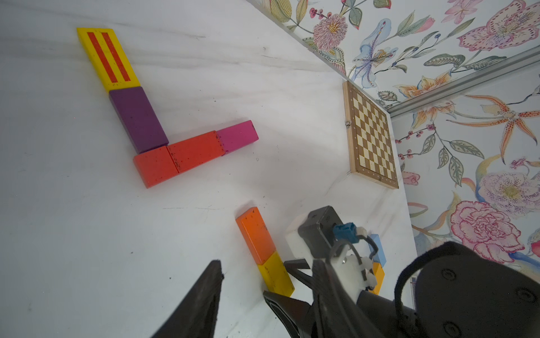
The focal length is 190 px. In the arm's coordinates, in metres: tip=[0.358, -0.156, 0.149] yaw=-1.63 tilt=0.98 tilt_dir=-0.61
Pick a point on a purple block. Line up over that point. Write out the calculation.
Purple block: pixel (130, 101)
Going straight down, the gripper lands at: (187, 251)
Error right in the picture ≈ -0.075 m
Error up in the picture ≈ 0.131 m
Picture right, in the arm's axes = (cos(yaw), sin(yaw)) = (cos(-1.63), sin(-1.63)) = (-0.059, -0.998)
Picture up, in the arm's axes = (-sin(yaw), cos(yaw)) = (0.998, -0.059)
Move = error right × picture right + error up × picture up = -0.075 × (-0.059, -0.998) + 0.131 × (0.998, -0.059) = (0.135, 0.067) m
Target = tip + move = (0.358, -0.156) + (0.135, 0.067) = (0.493, -0.089) m
Distance to move = √(0.135² + 0.067²) = 0.151 m
Lined up already (within 0.02 m)? 0.151 ≥ 0.02, so no
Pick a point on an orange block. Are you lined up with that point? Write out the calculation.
Orange block: pixel (250, 222)
Going straight down, the gripper lands at: (187, 251)
Error right in the picture ≈ 0.066 m
Error up in the picture ≈ 0.029 m
Picture right, in the arm's axes = (cos(yaw), sin(yaw)) = (cos(-1.63), sin(-1.63)) = (-0.059, -0.998)
Picture up, in the arm's axes = (-sin(yaw), cos(yaw)) = (0.998, -0.059)
Move = error right × picture right + error up × picture up = 0.066 × (-0.059, -0.998) + 0.029 × (0.998, -0.059) = (0.025, -0.068) m
Target = tip + move = (0.358, -0.156) + (0.025, -0.068) = (0.383, -0.224) m
Distance to move = √(0.025² + (-0.068)²) = 0.072 m
Lined up (within 0.02 m)? 0.072 ≥ 0.02, so no
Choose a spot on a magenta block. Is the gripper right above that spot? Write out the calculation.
Magenta block: pixel (239, 135)
Going straight down, the gripper lands at: (187, 251)
Error right in the picture ≈ 0.044 m
Error up in the picture ≈ 0.132 m
Picture right, in the arm's axes = (cos(yaw), sin(yaw)) = (cos(-1.63), sin(-1.63)) = (-0.059, -0.998)
Picture up, in the arm's axes = (-sin(yaw), cos(yaw)) = (0.998, -0.059)
Move = error right × picture right + error up × picture up = 0.044 × (-0.059, -0.998) + 0.132 × (0.998, -0.059) = (0.129, -0.052) m
Target = tip + move = (0.358, -0.156) + (0.129, -0.052) = (0.487, -0.208) m
Distance to move = √(0.129² + (-0.052)²) = 0.139 m
Lined up (within 0.02 m)? 0.139 ≥ 0.02, so no
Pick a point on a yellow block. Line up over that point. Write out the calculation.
Yellow block: pixel (100, 42)
Going straight down, the gripper lands at: (187, 251)
Error right in the picture ≈ -0.107 m
Error up in the picture ≈ 0.176 m
Picture right, in the arm's axes = (cos(yaw), sin(yaw)) = (cos(-1.63), sin(-1.63)) = (-0.059, -0.998)
Picture up, in the arm's axes = (-sin(yaw), cos(yaw)) = (0.998, -0.059)
Move = error right × picture right + error up × picture up = -0.107 × (-0.059, -0.998) + 0.176 × (0.998, -0.059) = (0.182, 0.096) m
Target = tip + move = (0.358, -0.156) + (0.182, 0.096) = (0.540, -0.060) m
Distance to move = √(0.182² + 0.096²) = 0.206 m
Lined up already (within 0.02 m)? 0.206 ≥ 0.02, so no
